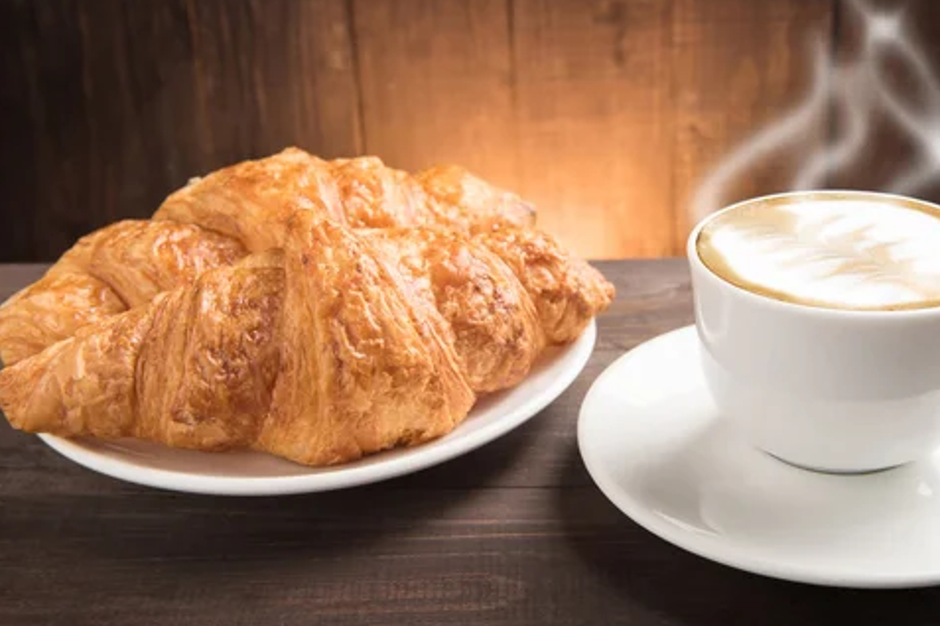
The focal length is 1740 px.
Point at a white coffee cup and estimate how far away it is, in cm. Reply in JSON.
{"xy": [866, 367], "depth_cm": 45.3}
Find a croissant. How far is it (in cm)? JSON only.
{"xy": [314, 341], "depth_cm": 48.4}
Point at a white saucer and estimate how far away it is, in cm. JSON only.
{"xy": [341, 475], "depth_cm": 47.2}
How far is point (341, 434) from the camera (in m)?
0.48
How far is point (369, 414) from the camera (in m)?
0.48
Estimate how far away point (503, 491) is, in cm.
50.4
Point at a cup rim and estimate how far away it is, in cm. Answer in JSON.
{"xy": [856, 312], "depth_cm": 44.8}
